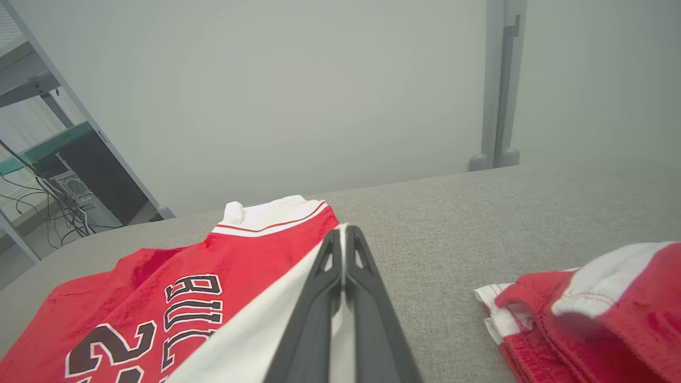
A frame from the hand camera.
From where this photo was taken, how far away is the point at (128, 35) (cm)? It's about 48.5 cm away.
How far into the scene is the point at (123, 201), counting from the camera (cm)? I'd estimate 106.4 cm.
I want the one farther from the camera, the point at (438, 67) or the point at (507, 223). Farther: the point at (438, 67)
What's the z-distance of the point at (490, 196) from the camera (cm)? I'd say 29.9 cm.
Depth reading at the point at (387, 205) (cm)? Looks like 32.7 cm.
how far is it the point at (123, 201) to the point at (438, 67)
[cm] Straight line: 125.9 cm.
